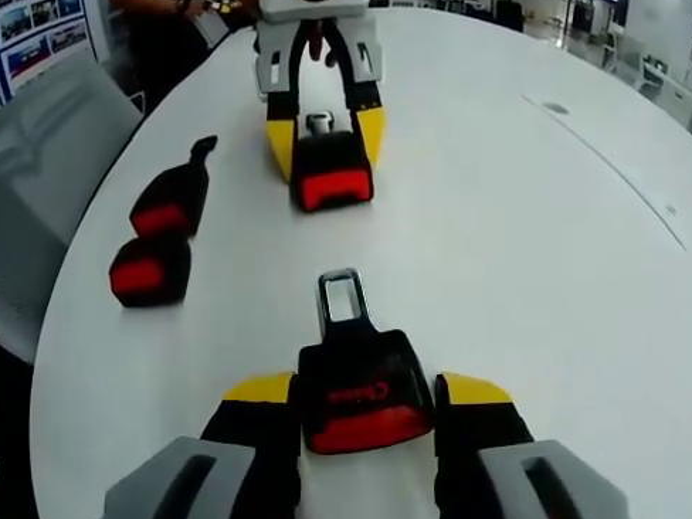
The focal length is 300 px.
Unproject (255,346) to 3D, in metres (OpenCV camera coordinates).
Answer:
(-0.048, 0.047, 0.150)

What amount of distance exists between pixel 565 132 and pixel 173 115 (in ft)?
1.908

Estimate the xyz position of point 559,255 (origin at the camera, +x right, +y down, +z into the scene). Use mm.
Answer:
(149, -1, 172)

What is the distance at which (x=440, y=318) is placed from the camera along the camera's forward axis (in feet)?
0.504

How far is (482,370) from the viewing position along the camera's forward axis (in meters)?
0.133

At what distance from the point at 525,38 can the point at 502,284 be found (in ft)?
3.160

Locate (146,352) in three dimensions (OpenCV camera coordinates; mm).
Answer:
(-122, 58, 147)

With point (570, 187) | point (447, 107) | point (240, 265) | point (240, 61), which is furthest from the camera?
point (240, 61)

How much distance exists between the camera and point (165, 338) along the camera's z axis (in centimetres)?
15.4

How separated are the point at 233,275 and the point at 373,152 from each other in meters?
0.133

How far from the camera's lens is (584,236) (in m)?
0.181

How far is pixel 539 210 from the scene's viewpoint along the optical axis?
200 millimetres

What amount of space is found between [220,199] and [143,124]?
355 millimetres

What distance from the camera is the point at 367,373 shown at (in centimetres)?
11.4

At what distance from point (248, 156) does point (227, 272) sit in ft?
0.462

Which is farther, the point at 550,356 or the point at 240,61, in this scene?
the point at 240,61

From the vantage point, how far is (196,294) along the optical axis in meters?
0.172

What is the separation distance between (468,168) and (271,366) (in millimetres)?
217

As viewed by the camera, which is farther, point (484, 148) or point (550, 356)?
point (484, 148)

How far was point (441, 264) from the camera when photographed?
17.5 centimetres

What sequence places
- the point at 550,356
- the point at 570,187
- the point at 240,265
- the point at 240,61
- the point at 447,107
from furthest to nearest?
the point at 240,61, the point at 447,107, the point at 570,187, the point at 240,265, the point at 550,356

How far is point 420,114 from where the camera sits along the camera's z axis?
299 mm

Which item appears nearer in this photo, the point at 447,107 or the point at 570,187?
the point at 570,187
